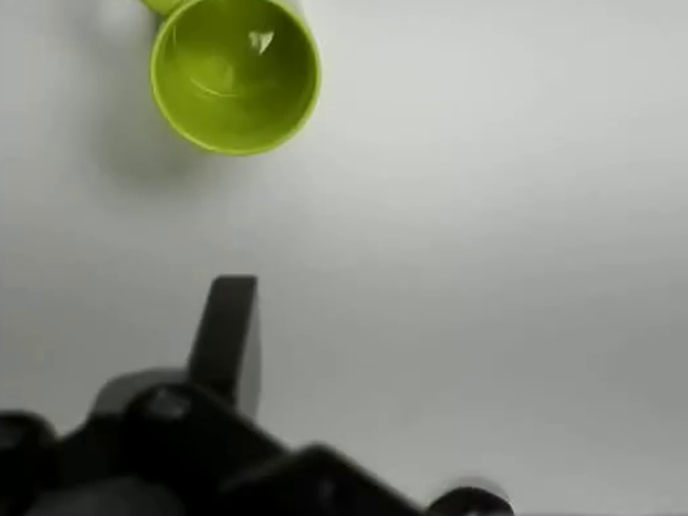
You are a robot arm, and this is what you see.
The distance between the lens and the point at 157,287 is 62.2 centimetres.
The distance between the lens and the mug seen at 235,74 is 56.1 centimetres.
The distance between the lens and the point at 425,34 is 56.9 centimetres.
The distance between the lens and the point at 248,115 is 53.4 centimetres.
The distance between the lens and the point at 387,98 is 58.4 centimetres.
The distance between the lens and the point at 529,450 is 72.2 centimetres.
